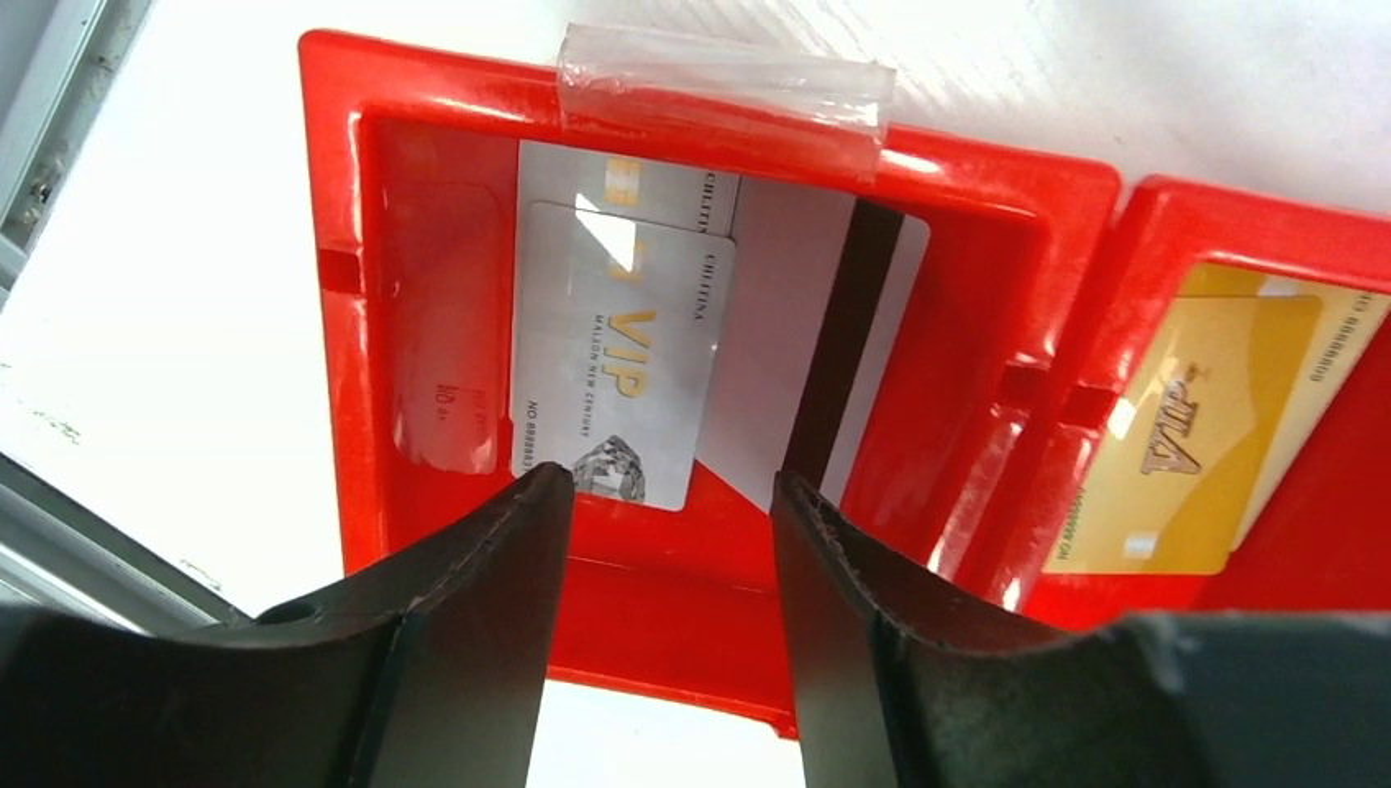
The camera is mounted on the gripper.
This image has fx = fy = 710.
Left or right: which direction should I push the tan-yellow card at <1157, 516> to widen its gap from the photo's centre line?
Right.

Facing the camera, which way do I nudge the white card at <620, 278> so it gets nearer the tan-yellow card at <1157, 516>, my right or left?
Left.

